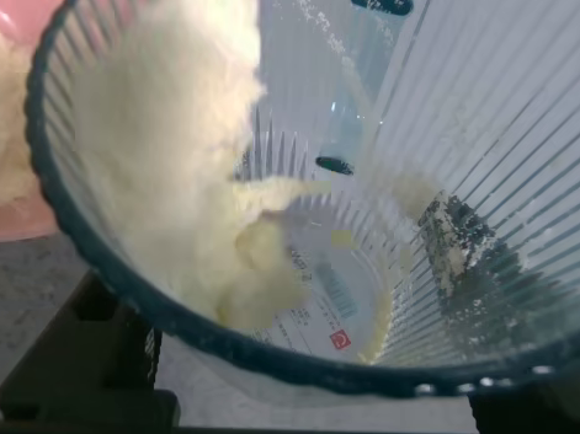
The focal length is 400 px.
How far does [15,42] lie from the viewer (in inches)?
6.14

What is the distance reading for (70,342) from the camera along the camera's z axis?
7.1cm

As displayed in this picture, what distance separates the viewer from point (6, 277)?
15.8 cm

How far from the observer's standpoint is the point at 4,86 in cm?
14.8

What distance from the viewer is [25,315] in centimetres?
16.1

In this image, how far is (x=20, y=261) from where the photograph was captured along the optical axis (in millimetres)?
164

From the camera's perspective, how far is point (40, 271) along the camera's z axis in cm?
16.9
